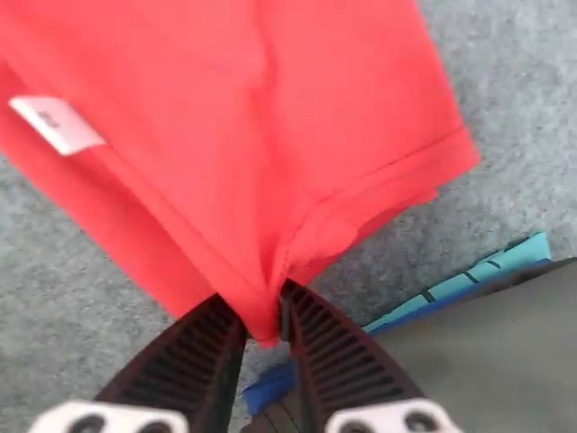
The photo places the red shirt seen at column 225, row 135 at a depth of 151 mm.
The distance separating point column 140, row 253 and the red shirt seen at column 225, row 135 is roughly 56 mm.
From the camera's viewpoint, the farther of point column 74, row 384 and point column 528, row 170 is point column 528, row 170.
Looking through the camera, point column 150, row 411 is about 71 mm away.
From the lens, point column 490, row 195 is about 208 mm away.
Point column 462, row 400 is at a depth of 170 mm.
Point column 140, row 253 sits 158 mm from the camera.
